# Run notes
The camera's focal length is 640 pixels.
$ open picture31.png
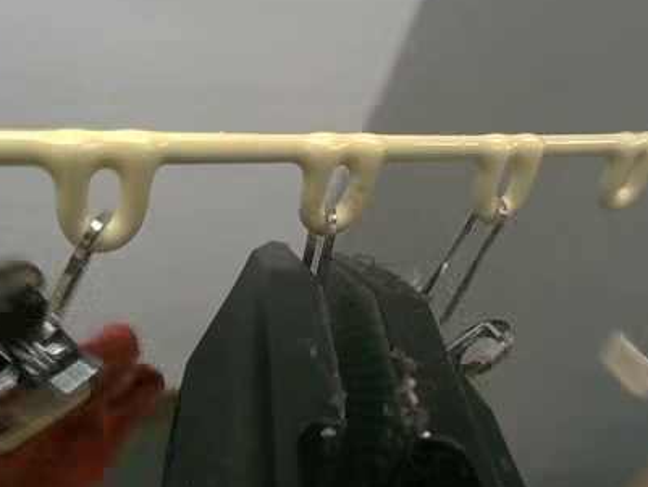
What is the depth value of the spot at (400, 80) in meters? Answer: Seen from the camera, the spot at (400, 80) lies at a depth of 1.000 m.
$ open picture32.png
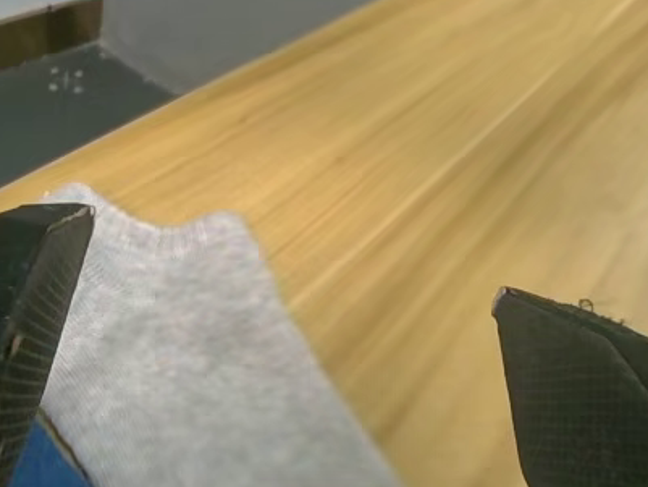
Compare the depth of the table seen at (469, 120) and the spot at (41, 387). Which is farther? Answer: In this photo, of the table seen at (469, 120) and the spot at (41, 387), the more distant one is the table seen at (469, 120).
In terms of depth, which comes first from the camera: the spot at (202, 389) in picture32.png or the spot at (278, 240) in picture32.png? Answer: In the depth comparison of the spot at (202, 389) in picture32.png and the spot at (278, 240) in picture32.png, the closer one is the spot at (202, 389) in picture32.png.
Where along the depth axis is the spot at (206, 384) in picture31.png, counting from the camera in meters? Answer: The distance between the camera and the spot at (206, 384) in picture31.png comes out to 0.068 m.
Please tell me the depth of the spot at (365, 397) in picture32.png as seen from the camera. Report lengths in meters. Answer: The distance from the camera to the spot at (365, 397) in picture32.png is 0.216 m.
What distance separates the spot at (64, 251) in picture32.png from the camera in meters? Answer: The camera sees the spot at (64, 251) in picture32.png at a depth of 0.084 m.
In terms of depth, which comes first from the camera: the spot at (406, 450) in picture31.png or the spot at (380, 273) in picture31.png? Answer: Comparing how far the spot at (406, 450) in picture31.png and the spot at (380, 273) in picture31.png are from the camera, the nearer is the spot at (406, 450) in picture31.png.
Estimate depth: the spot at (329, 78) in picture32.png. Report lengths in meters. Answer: As far as I can tell, the spot at (329, 78) in picture32.png is 0.315 m from the camera.
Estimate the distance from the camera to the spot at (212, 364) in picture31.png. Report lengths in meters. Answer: The camera sees the spot at (212, 364) in picture31.png at a depth of 0.070 m.
